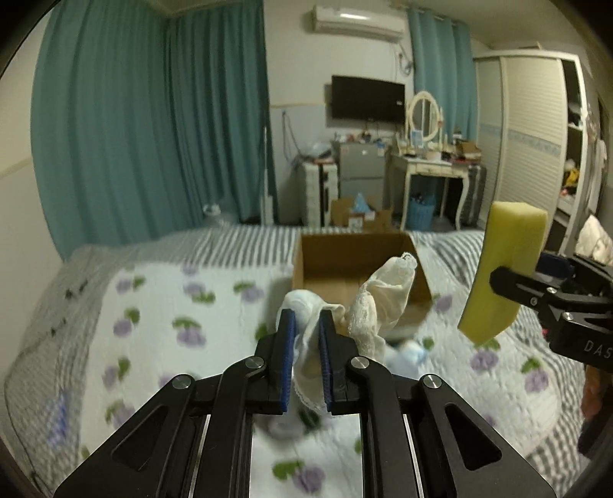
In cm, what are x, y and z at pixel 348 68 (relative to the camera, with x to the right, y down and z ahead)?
(39.9, -171.0, 160.7)

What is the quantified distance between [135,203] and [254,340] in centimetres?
139.4

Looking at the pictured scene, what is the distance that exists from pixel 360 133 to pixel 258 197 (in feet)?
3.785

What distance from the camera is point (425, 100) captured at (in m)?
1.707

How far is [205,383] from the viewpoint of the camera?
0.209 ft

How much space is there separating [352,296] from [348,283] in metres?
0.036

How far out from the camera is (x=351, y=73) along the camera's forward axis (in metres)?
1.635

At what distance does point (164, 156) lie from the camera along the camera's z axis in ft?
5.274

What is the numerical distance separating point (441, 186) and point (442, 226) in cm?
44.7

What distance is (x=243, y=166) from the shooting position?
6.839 feet

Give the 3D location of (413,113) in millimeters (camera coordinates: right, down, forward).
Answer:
(1064, -1404, 1811)

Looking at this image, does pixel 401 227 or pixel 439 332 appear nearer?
pixel 439 332

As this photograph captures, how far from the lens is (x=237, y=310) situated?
433mm

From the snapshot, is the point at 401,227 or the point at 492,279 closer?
the point at 492,279

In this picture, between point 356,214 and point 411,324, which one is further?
point 356,214

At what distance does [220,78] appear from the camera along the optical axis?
160.5 cm

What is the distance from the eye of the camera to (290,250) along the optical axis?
581 mm
